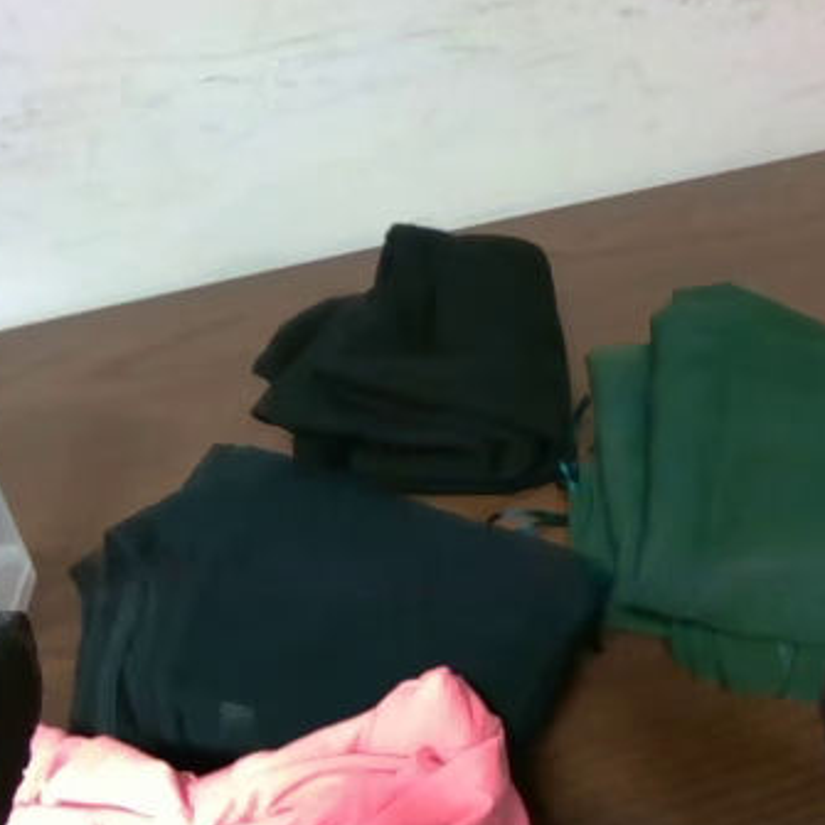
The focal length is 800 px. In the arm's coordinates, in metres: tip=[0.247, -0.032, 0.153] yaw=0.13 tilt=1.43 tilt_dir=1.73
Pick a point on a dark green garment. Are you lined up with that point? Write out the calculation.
Dark green garment: pixel (776, 515)
Spot straight below the gripper: below the picture
Offset right in the picture ≈ 0.093 m
Offset up in the picture ≈ 0.138 m
Picture right, in the arm's axes = (cos(yaw), sin(yaw)) = (cos(0.13), sin(0.13)) = (0.992, 0.130)
Picture up, in the arm's axes = (-sin(yaw), cos(yaw)) = (-0.130, 0.992)
Move = offset right · picture right + offset up · picture up = 0.093 · (0.992, 0.130) + 0.138 · (-0.130, 0.992) = (0.074, 0.149) m
New position = tip + move = (0.247, -0.032) + (0.074, 0.149) = (0.321, 0.117) m
Length of the move = √(0.074² + 0.149²) = 0.166 m
Lined up (within 0.02 m)? 0.166 ≥ 0.02, so no
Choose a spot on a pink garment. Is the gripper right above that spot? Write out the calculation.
Pink garment: pixel (400, 772)
Spot straight below the gripper: below the picture
Offset right in the picture ≈ -0.031 m
Offset up in the picture ≈ 0.059 m
Picture right, in the arm's axes = (cos(yaw), sin(yaw)) = (cos(0.13), sin(0.13)) = (0.992, 0.130)
Picture up, in the arm's axes = (-sin(yaw), cos(yaw)) = (-0.130, 0.992)
Move = offset right · picture right + offset up · picture up = -0.031 · (0.992, 0.130) + 0.059 · (-0.130, 0.992) = (-0.038, 0.054) m
New position = tip + move = (0.247, -0.032) + (-0.038, 0.054) = (0.209, 0.022) m
Length of the move = √((-0.038)² + 0.054²) = 0.066 m
Lined up (within 0.02 m)? 0.066 ≥ 0.02, so no
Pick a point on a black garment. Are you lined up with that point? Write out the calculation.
Black garment: pixel (417, 368)
Spot straight below the gripper: below the picture
Offset right in the picture ≈ -0.027 m
Offset up in the picture ≈ 0.245 m
Picture right, in the arm's axes = (cos(yaw), sin(yaw)) = (cos(0.13), sin(0.13)) = (0.992, 0.130)
Picture up, in the arm's axes = (-sin(yaw), cos(yaw)) = (-0.130, 0.992)
Move = offset right · picture right + offset up · picture up = -0.027 · (0.992, 0.130) + 0.245 · (-0.130, 0.992) = (-0.059, 0.240) m
New position = tip + move = (0.247, -0.032) + (-0.059, 0.240) = (0.188, 0.208) m
Length of the move = √((-0.059)² + 0.240²) = 0.247 m
Lined up (within 0.02 m)? 0.247 ≥ 0.02, so no
